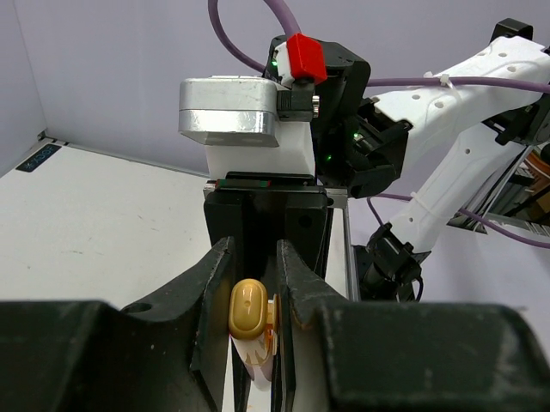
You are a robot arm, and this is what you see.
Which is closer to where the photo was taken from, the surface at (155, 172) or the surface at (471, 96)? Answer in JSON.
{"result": "surface at (471, 96)"}
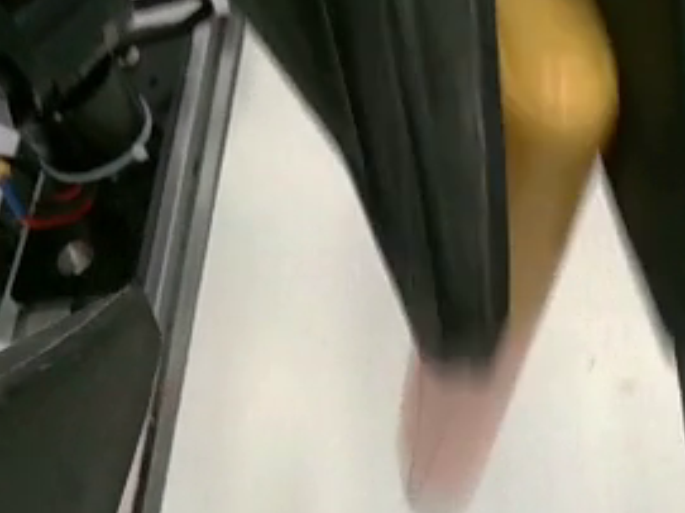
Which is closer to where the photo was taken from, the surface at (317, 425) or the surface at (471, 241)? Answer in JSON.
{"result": "surface at (471, 241)"}
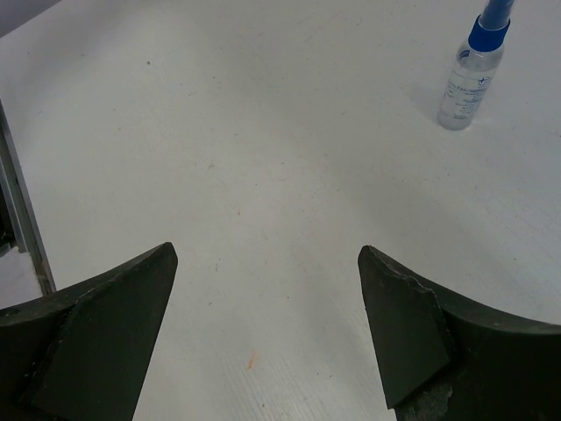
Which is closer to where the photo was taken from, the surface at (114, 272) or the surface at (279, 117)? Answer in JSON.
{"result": "surface at (114, 272)"}
